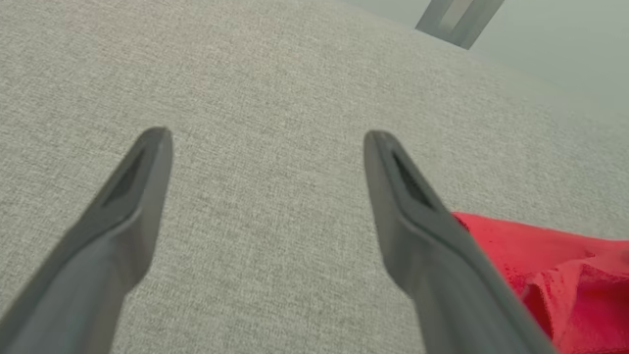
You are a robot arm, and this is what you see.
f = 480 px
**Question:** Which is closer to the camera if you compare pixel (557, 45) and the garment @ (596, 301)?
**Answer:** The garment @ (596, 301) is nearer.

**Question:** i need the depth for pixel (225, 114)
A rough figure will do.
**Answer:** Maybe 27 centimetres.

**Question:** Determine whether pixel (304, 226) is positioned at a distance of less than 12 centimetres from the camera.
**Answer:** Nope.

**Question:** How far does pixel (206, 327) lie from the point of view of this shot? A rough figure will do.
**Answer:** I'd say 20 centimetres.

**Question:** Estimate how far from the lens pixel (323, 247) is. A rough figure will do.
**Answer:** The depth is 24 centimetres.

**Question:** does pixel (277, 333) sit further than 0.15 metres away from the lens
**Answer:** Yep.

